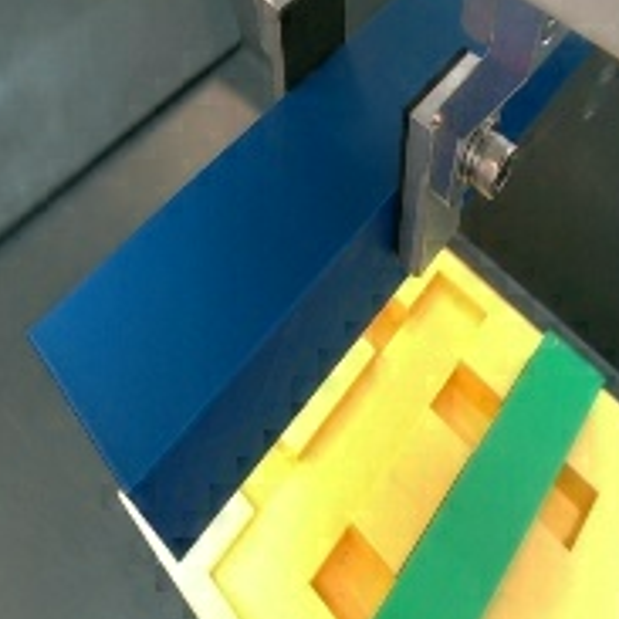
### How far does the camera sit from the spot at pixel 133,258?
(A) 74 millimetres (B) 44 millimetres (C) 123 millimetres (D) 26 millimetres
(C)

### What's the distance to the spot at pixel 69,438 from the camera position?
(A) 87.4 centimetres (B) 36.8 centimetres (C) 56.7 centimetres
(B)

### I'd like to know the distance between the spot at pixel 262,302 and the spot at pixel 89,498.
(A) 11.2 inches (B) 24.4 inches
(A)

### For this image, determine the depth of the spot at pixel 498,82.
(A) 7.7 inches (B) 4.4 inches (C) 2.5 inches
(B)

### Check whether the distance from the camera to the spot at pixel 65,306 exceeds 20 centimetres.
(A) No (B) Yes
(A)

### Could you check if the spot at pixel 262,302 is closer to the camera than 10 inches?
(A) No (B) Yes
(B)

